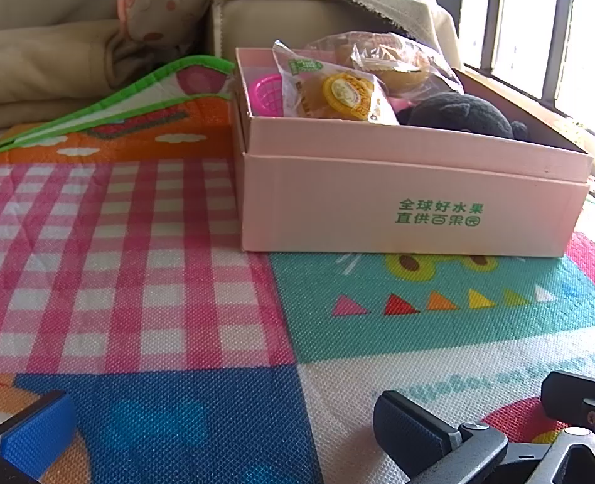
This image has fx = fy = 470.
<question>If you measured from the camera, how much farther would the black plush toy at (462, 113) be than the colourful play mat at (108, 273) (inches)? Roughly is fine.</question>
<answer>Around 2 in deeper.</answer>
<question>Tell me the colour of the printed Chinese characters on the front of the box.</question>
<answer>Green</answer>
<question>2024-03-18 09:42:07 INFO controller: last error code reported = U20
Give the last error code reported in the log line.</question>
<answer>U20</answer>
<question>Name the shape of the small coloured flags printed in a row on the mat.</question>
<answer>Triangular</answer>
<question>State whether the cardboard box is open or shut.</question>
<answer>The box is open at the top.</answer>
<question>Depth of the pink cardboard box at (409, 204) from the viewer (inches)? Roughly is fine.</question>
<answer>About 9 in from the camera.</answer>
